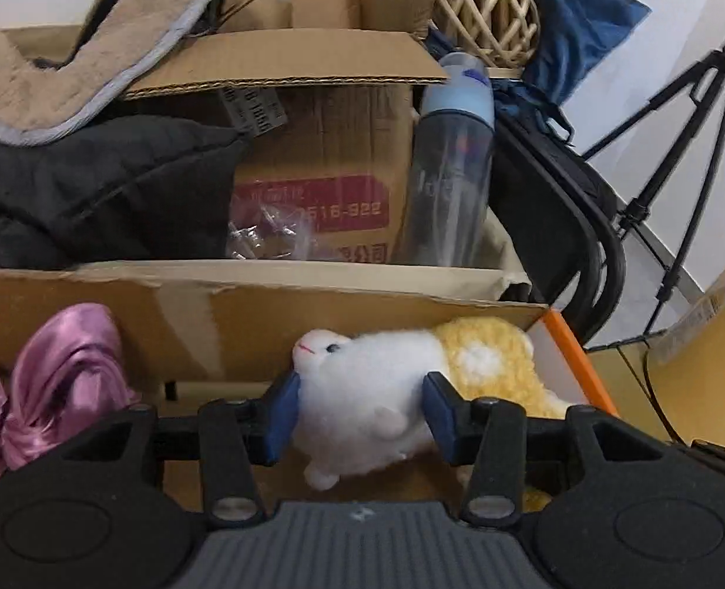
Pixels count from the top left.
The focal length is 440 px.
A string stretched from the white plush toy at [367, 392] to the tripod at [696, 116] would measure 87 centimeters.
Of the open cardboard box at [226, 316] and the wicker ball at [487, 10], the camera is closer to the open cardboard box.
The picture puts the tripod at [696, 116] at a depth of 61 centimeters.
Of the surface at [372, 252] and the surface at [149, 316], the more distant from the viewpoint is the surface at [372, 252].
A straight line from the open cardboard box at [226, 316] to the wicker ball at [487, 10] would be 55 centimeters long.
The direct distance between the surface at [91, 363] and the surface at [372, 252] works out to 27 centimeters.
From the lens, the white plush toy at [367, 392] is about 14 centimeters away.
